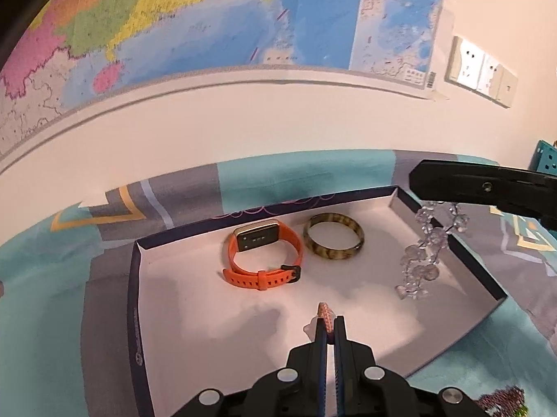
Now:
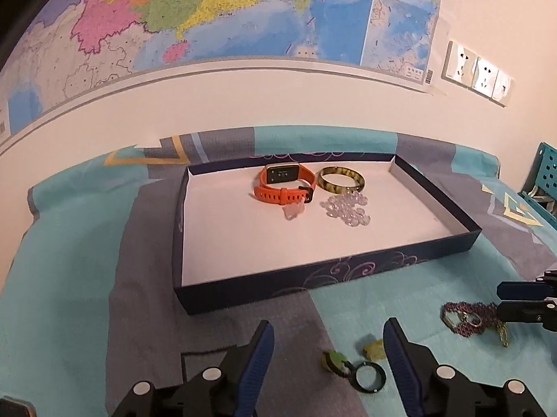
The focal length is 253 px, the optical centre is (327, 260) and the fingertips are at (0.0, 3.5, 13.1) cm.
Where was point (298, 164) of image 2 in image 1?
[276, 221]
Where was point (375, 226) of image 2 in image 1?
[384, 308]
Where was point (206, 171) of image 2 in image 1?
[161, 243]
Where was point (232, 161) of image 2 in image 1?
[191, 225]
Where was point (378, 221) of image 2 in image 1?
[387, 297]
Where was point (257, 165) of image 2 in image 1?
[224, 227]
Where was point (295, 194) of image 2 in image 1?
[277, 278]
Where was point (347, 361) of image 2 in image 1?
out of view
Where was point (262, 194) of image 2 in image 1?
[235, 281]
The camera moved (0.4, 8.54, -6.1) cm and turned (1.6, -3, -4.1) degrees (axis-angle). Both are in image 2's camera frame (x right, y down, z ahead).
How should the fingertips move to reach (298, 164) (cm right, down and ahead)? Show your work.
Same point in image 1: (276, 221)
Lens distortion: too large to triangulate
Depth ≈ 28.7 cm
Right of the camera ≈ -3.5 cm
Down from the camera ≈ -11.6 cm
From the fingertips = (right, down, depth) − fingertips = (-3.5, -11.6, 28.7) − (0.0, 3.5, 13.1) = (-3.5, -15.1, 15.6) cm
Between the fingers? no
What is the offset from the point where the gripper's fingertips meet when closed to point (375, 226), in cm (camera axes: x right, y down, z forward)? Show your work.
Same point in image 1: (384, 308)
Lens distortion: small
With the camera's turn undone = (384, 308) rotated by (-1.6, 3, 4.1) degrees = (395, 321)
Shift in y = 321 − 226 = 95 px
Pixels from centre = 321 − 260 = 61 px
Depth = (focal length × move down − pixels from centre × move ahead) ÷ shift = (253 × 8.54 − 61 × (-6.1)) ÷ 95 = (2160.62 − (-372.1)) ÷ 95 = 2532.72 ÷ 95 = 26.7 cm
Right of the camera = (x − centre x) × depth ÷ focal length = (375 − 327) × 26.7 ÷ 253 = 5.1 cm
Down from the camera = (y − centre y) × depth ÷ focal length = (226 − 260) × 26.7 ÷ 253 = -3.6 cm
From the fingertips = (right, down, depth) − fingertips = (5.1, -3.6, 26.7) − (0.0, 3.5, 13.1) = (5.1, -7.1, 13.6) cm
Between the fingers? no
